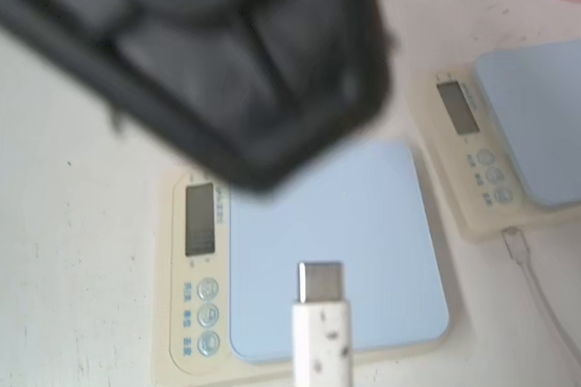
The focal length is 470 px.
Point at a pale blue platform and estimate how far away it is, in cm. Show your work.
Location: (384, 255)
Endpoints: (230, 268), (430, 235)
Size in pixels = sqrt((430 - 230)**2 + (268 - 235)**2) = 203 px
Physical size ~ 12.3 cm
Distance = focal length * physical size / size in pixels = 470 * 12.3 / 203 = 28.5 cm
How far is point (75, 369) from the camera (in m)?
0.274
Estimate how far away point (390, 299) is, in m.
0.272
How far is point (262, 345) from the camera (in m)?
0.252
